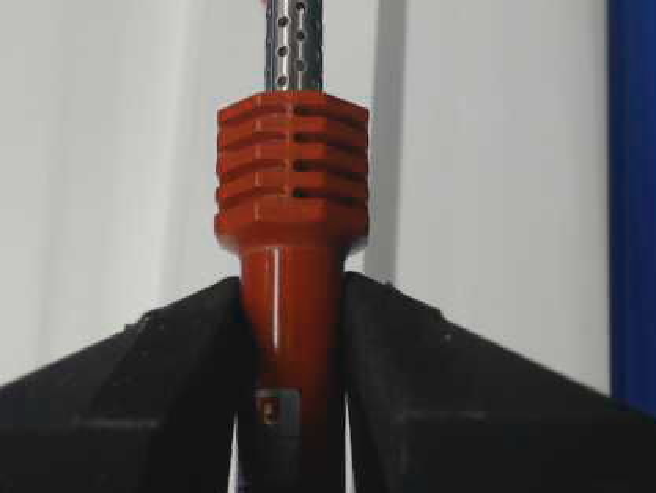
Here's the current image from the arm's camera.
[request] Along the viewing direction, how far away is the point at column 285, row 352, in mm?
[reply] 144
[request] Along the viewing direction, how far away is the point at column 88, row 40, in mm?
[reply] 344
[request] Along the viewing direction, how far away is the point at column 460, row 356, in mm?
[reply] 103
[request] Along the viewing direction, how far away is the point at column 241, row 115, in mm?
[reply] 152
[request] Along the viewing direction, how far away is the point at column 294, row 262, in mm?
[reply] 147
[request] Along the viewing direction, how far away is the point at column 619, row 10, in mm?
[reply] 373
